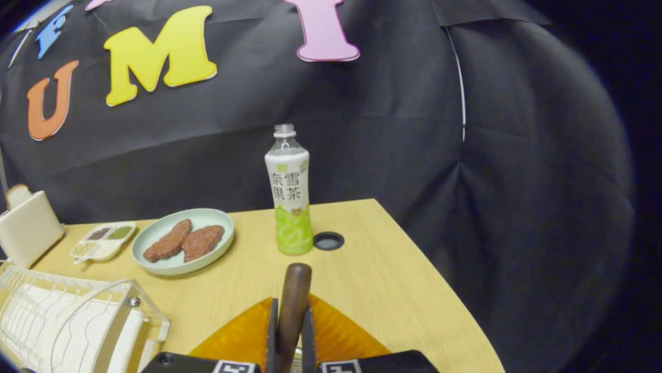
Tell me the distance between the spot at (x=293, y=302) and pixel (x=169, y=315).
23 cm

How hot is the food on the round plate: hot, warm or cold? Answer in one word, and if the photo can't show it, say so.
Unknown

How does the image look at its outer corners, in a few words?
Dark, with curved vignetting

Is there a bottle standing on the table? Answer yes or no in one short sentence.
Yes, there is a bottle standing on the table.

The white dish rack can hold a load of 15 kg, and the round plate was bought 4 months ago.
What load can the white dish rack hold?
The white dish rack can hold 15 kg.

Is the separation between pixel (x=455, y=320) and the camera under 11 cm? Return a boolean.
False

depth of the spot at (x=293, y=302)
10 cm

